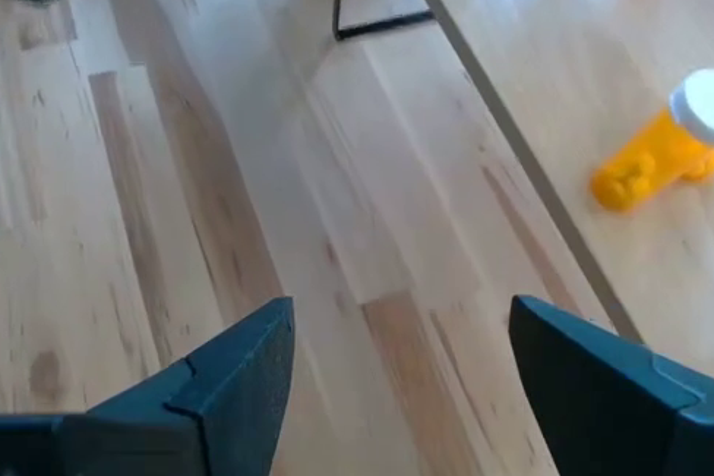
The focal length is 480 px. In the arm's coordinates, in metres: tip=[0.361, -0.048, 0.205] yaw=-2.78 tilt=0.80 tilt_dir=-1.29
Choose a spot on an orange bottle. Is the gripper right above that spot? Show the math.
Orange bottle: at (711, 116)
Going straight down, the gripper lands at: (352, 404)
Gap right in the image ≈ 0.101 m
Gap up in the image ≈ 0.070 m
Image right, in the arm's axes = (cos(yaw), sin(yaw)) = (cos(-2.78), sin(-2.78)) = (-0.935, -0.354)
Image up, in the arm's axes = (-sin(yaw), cos(yaw)) = (0.354, -0.935)
Move = gap right · image right + gap up · image up = 0.101 · (-0.935, -0.354) + 0.070 · (0.354, -0.935) = (-0.070, -0.101) m
Target = tip + move = (0.361, -0.048) + (-0.070, -0.101) = (0.291, -0.149) m
Length of the move = √((-0.070)² + (-0.101)²) = 0.123 m
Lined up (within 0.02 m)? 0.123 ≥ 0.02, so no
